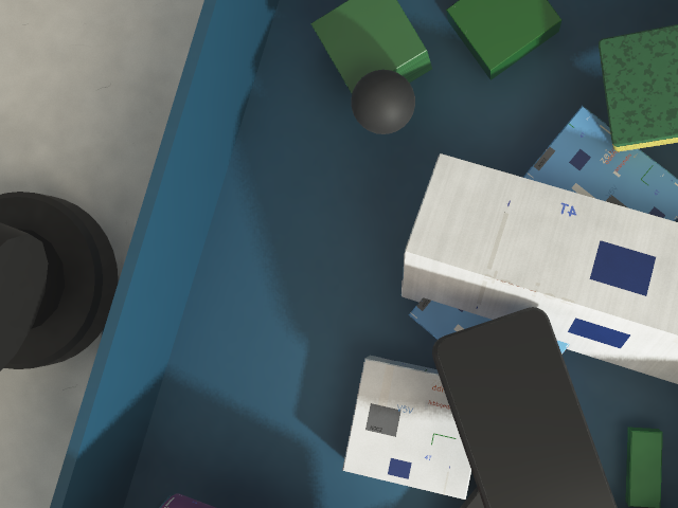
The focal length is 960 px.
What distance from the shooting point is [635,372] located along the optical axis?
62.8cm

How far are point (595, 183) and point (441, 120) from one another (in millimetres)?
116

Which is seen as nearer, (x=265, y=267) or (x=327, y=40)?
(x=327, y=40)

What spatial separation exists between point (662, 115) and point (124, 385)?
36.8cm

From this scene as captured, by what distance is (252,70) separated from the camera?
0.664m

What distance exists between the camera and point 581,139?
0.602 m

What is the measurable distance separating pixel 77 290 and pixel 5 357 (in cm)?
9.1

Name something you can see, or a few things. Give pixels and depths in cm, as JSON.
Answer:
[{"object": "block", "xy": [502, 30], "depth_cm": 61.8}, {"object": "cube", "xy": [372, 40], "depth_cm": 60.7}, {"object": "box", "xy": [593, 274], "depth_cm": 55.0}]

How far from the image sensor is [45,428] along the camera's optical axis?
0.697 m

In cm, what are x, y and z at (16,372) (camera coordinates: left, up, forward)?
(23.6, -8.6, 70.2)

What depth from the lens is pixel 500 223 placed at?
0.565 metres

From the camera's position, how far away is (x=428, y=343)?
0.651 metres

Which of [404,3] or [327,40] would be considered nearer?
[327,40]

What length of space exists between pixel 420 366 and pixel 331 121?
7.09 inches

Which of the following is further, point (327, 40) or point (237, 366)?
point (237, 366)

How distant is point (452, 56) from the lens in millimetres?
653

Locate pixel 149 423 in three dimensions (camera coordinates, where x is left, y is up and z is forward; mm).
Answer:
(134, -121, 681)

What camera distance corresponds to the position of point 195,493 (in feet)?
2.212
